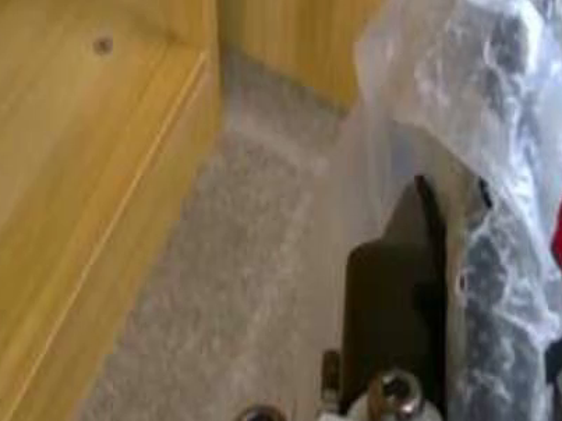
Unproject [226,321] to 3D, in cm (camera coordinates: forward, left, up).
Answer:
(56.1, 4.2, -6.7)

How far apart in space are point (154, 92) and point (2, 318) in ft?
0.535

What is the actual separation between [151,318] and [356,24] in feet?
0.800

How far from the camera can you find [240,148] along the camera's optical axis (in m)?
0.627

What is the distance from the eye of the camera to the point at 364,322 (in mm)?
114

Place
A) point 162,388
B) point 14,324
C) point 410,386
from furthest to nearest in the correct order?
point 162,388 > point 14,324 > point 410,386

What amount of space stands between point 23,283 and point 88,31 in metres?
0.165

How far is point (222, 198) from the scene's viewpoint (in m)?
0.606

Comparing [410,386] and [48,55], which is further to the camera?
[48,55]

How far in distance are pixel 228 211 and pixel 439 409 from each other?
50.2 centimetres

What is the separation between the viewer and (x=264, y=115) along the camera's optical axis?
0.643 meters

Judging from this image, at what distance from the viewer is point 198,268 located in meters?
0.579

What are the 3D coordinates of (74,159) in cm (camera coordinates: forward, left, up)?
(51.1, 14.4, 2.7)

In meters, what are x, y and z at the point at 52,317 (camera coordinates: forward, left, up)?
(0.464, 0.145, -0.052)

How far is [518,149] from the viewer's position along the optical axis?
11.1cm

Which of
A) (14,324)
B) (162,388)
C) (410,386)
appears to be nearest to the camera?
(410,386)

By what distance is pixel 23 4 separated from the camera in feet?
1.853

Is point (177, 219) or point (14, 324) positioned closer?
point (14, 324)

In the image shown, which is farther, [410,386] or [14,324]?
[14,324]

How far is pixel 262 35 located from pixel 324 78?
0.063 m

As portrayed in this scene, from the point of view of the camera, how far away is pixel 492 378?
0.331 ft

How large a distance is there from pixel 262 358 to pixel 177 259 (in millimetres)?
95

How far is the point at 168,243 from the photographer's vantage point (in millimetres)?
586
